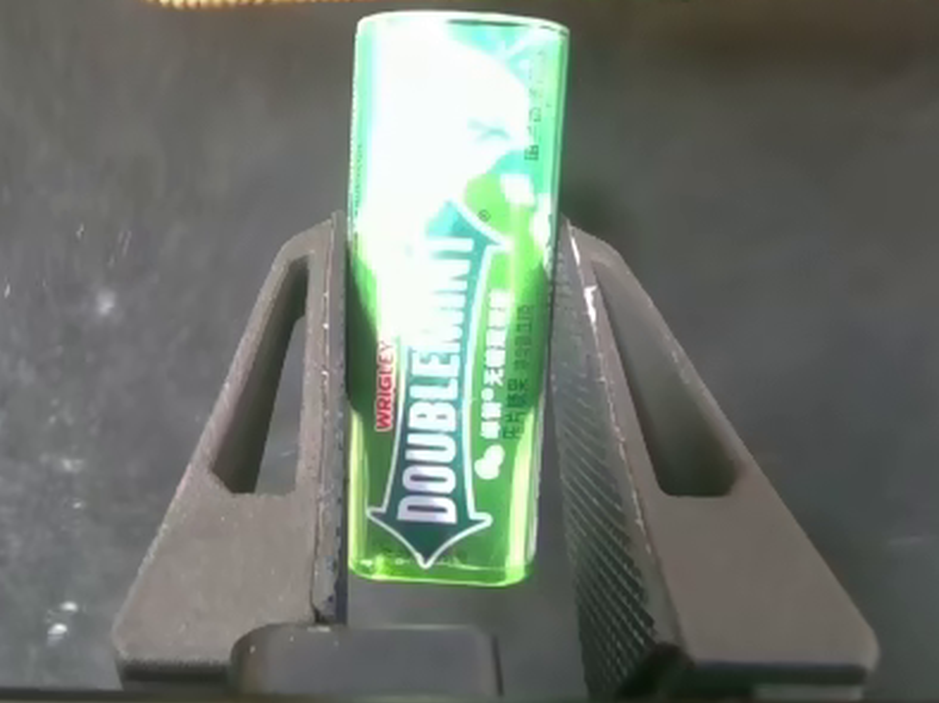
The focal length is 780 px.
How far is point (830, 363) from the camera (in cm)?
17.6
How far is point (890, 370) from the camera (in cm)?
17.6
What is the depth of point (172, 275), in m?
0.174
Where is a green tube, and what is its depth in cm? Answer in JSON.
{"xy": [456, 72], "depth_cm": 10.7}
